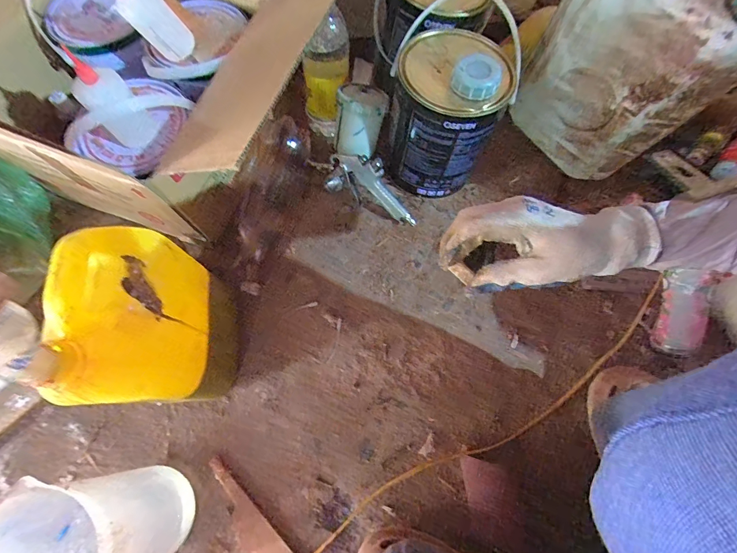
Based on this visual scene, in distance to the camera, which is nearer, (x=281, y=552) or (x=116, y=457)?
(x=281, y=552)

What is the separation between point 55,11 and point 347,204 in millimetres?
553

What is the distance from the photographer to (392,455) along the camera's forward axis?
53.8cm

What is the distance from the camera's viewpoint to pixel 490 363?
0.585 meters

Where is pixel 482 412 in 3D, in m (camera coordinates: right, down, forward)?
(0.174, 0.208, 0.559)

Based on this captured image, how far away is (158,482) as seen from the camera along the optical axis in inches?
18.37

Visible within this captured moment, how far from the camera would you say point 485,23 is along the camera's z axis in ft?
1.982

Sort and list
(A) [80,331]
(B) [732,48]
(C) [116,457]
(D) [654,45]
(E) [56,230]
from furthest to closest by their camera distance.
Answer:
1. (E) [56,230]
2. (C) [116,457]
3. (D) [654,45]
4. (B) [732,48]
5. (A) [80,331]

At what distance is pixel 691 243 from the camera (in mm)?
289

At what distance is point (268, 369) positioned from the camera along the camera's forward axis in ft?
1.909

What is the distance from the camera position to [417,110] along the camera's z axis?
518mm

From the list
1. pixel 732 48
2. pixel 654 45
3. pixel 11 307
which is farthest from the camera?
pixel 654 45

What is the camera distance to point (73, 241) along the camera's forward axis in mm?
346

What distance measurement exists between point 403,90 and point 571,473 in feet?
1.971

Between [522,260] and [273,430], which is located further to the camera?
[273,430]

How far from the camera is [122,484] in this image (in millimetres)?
425

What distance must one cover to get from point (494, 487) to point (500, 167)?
569mm

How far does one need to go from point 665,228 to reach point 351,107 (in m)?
0.438

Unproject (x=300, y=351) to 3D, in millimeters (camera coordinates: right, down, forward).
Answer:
(-109, 121, 589)

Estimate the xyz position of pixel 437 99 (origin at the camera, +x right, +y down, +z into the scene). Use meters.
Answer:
(0.096, -0.246, 0.508)

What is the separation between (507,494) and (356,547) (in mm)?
223

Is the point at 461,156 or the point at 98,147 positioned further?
the point at 461,156

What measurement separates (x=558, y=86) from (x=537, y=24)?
0.338 metres
